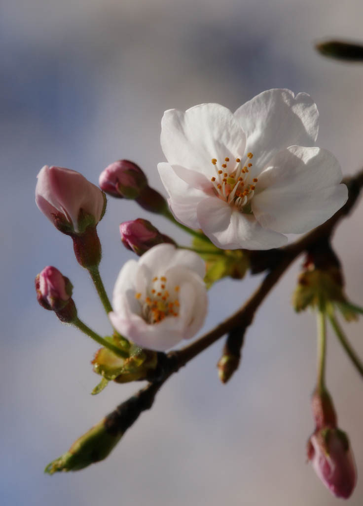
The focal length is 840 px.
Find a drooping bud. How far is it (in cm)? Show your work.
Location: (330, 447)
Edge pixels: (317, 388), (342, 496)
Span in pixels = sqrt((342 - 317)^2 + (496 - 388)^2) = 111 px
Real span: about 1.9 cm
Depth = focal length * real span / span in pixels = 840 * 1.9 / 111 = 14.4 cm
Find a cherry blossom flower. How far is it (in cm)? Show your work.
Location: (250, 169)
Edge pixels: (159, 163), (345, 186)
Span in pixels = sqrt((345 - 159)^2 + (186 - 163)^2) = 187 px
Real span: about 2.9 cm
Depth = focal length * real span / span in pixels = 840 * 2.9 / 187 = 13.0 cm
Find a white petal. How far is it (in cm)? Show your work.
Location: (299, 190)
Edge pixels: (258, 220), (337, 162)
Span in pixels = sqrt((337 - 258)^2 + (220 - 162)^2) = 98 px
Real span: about 1.5 cm
Depth = focal length * real span / span in pixels = 840 * 1.5 / 98 = 12.9 cm
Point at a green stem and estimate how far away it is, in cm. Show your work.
Location: (321, 351)
Edge pixels: (321, 310), (321, 392)
Span in pixels = 392 - 310 = 82 px
Real span: about 1.6 cm
Depth = focal length * real span / span in pixels = 840 * 1.6 / 82 = 16.4 cm
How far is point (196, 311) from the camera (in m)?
0.113
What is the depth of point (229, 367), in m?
0.141
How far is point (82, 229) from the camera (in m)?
0.129
